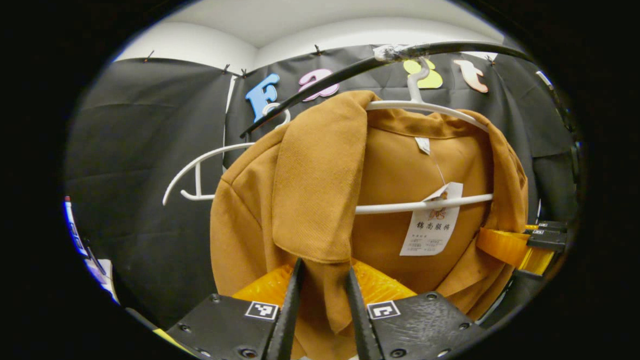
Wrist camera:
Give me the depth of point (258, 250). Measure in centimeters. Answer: It's 12.3 centimeters away.
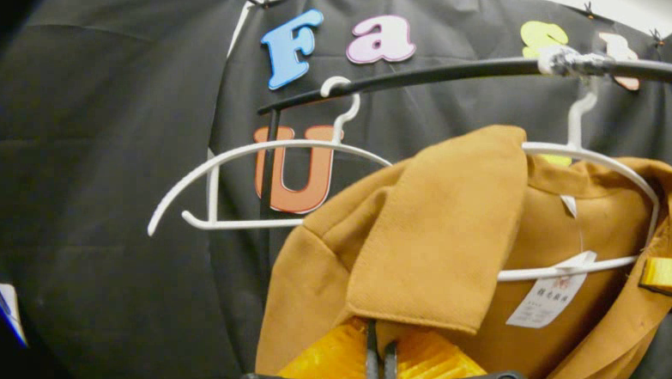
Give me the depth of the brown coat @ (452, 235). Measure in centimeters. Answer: It's 10.6 centimeters away.
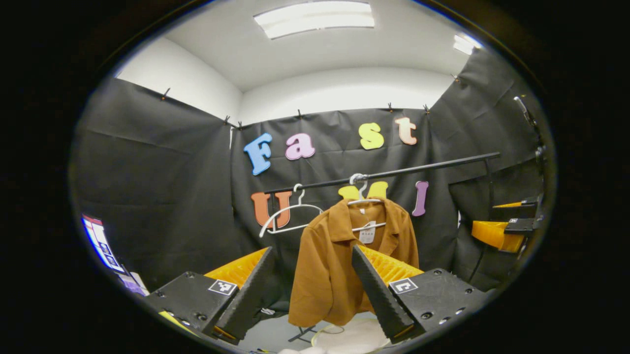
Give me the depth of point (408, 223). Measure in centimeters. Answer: It's 44.0 centimeters away.
